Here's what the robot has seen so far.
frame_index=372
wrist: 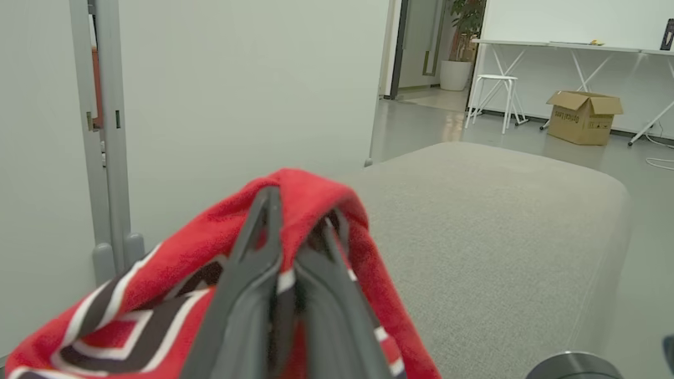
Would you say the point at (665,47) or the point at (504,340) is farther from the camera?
The point at (665,47) is more distant.

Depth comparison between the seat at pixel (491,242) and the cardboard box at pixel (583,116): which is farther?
The cardboard box is further away.

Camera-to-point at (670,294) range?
Close to 1.353 m.

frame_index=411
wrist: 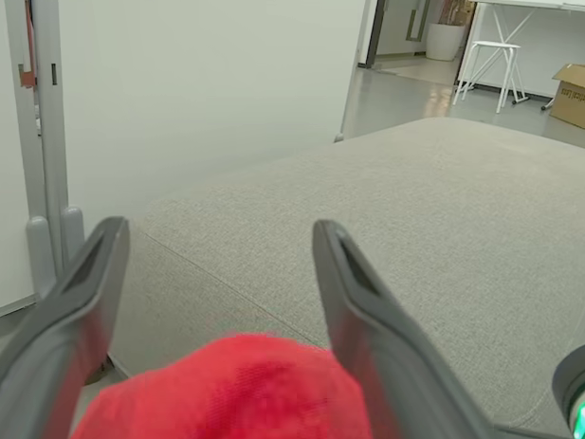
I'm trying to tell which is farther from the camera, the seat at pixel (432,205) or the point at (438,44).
The point at (438,44), it's more distant.

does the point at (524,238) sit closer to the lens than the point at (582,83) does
Yep.

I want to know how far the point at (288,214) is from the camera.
Looks like 0.628 m.

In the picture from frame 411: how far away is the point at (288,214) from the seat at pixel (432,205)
They're about 0.223 m apart.

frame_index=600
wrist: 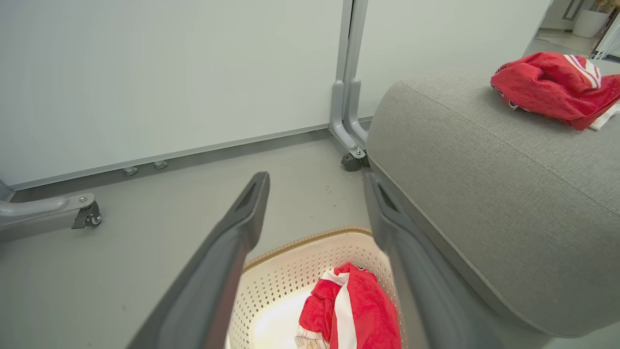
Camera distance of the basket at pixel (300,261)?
It's 0.441 m away.

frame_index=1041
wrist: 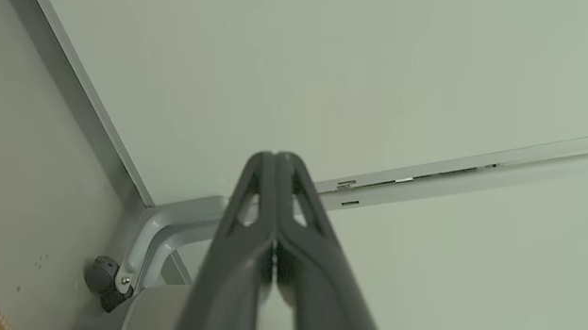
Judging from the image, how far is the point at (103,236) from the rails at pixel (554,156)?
Roughly 0.876 m.

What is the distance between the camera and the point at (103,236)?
That's 0.901 m.

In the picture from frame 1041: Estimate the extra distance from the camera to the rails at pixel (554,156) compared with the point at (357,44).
0.135 m more distance.

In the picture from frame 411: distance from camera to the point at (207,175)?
Roughly 1.093 m from the viewpoint.

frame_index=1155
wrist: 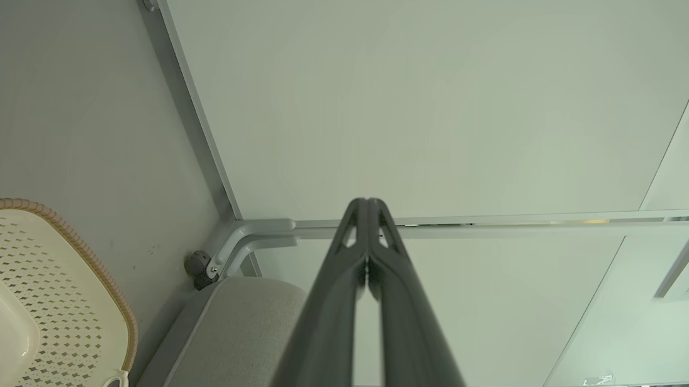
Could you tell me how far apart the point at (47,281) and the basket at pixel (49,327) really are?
Straight line: 0.089 m.

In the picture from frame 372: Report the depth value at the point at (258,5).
Its depth is about 0.938 m.

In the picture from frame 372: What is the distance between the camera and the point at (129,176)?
I'd estimate 0.777 m.

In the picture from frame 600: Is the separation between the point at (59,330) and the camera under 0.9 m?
Yep.

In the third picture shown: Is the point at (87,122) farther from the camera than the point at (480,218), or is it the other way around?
I think the point at (87,122).

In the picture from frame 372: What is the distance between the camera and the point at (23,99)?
Roughly 0.584 m from the viewpoint.

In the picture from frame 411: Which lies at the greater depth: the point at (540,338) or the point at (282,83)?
The point at (282,83) is more distant.

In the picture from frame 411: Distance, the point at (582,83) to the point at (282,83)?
About 2.646 m apart.

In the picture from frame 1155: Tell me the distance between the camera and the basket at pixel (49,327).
Around 0.440 m.

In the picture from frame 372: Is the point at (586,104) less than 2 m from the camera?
Nope.

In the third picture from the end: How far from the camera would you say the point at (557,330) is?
Maybe 0.340 m.

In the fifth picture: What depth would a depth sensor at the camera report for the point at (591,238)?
Around 0.878 m.

